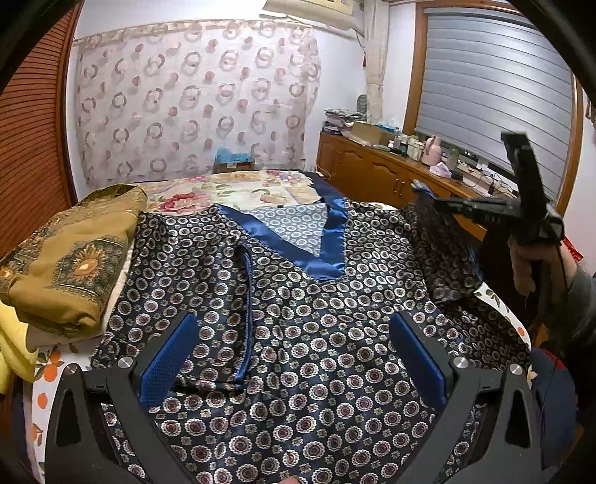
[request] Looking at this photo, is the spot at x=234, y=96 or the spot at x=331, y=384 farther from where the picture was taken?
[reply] spot at x=234, y=96
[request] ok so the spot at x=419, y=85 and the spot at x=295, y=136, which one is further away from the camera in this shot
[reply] spot at x=295, y=136
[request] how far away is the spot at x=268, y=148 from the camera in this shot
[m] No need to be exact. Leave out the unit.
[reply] 2.0
